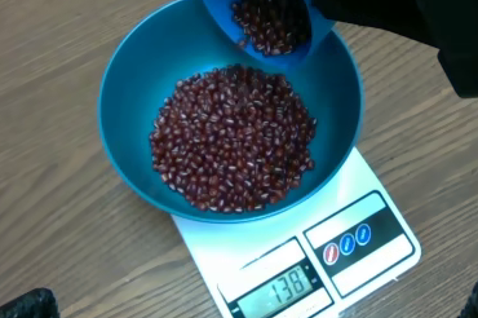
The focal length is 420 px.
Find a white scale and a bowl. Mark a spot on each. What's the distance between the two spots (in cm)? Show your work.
White scale: pixel (292, 265), depth ≈ 30.7 cm
Bowl: pixel (177, 45), depth ≈ 31.5 cm
Gap across the image ≈ 18.4 cm
Depth gap = 31.5 − 30.7 = 0.8 cm
Straight-line distance = √(gap across the image² + depth gap²) = √(18.4² + 0.8²) = 18.4 cm
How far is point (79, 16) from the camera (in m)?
0.42
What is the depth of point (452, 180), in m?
0.35
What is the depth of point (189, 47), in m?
0.32
